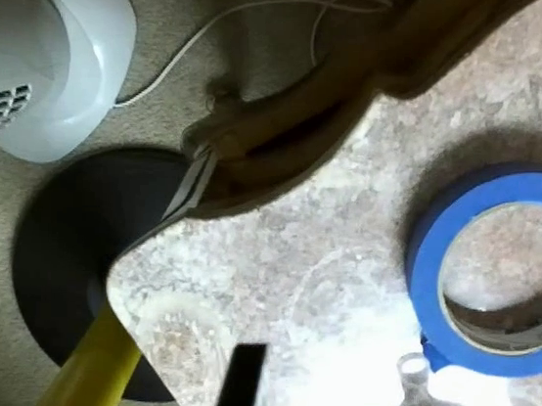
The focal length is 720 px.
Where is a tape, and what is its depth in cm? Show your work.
Position in the image: (506, 353)
Edges: (517, 164), (517, 376)
Span in pixels = 376 - 164 = 212 px
Real span ≈ 10.8 cm
Distance = focal length · real span / span in pixels = 720 · 10.8 / 212 = 36.7 cm
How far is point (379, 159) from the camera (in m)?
0.360
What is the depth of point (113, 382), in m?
0.728
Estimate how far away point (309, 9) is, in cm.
88.5
